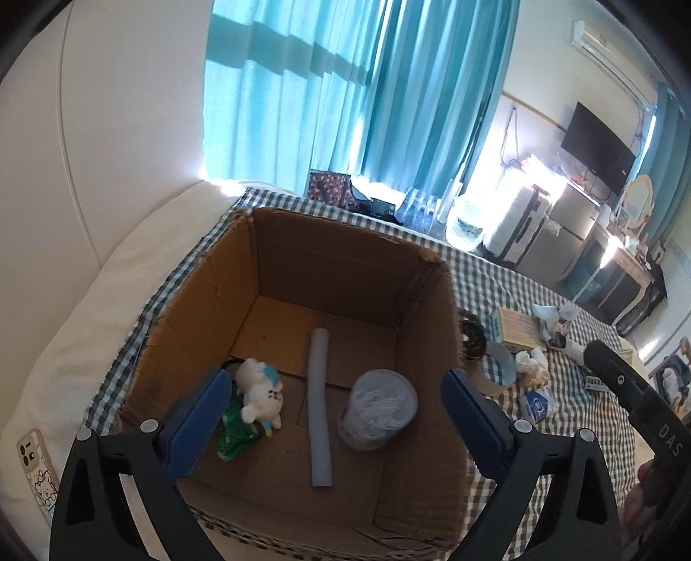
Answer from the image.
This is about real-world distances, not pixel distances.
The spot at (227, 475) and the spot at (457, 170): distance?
distance from the spot at (227, 475) to the spot at (457, 170) is roughly 2111 mm
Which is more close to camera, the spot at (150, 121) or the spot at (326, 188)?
Checking the spot at (150, 121) against the spot at (326, 188), the one with less depth is the spot at (150, 121).
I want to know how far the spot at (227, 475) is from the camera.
From the lens, the spot at (227, 475) is about 207 mm away.
